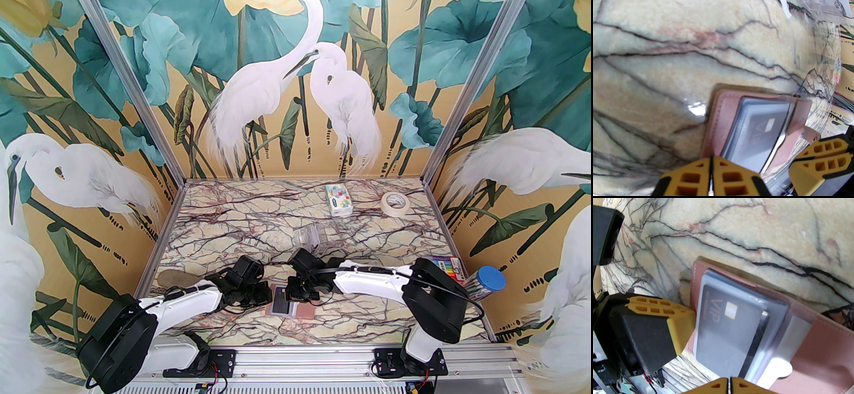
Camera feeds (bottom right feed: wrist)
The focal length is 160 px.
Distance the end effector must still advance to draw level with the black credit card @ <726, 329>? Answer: Approximately 3.4cm.
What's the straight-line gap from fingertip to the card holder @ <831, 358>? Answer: Something like 6.4cm.
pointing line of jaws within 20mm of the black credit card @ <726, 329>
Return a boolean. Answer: true
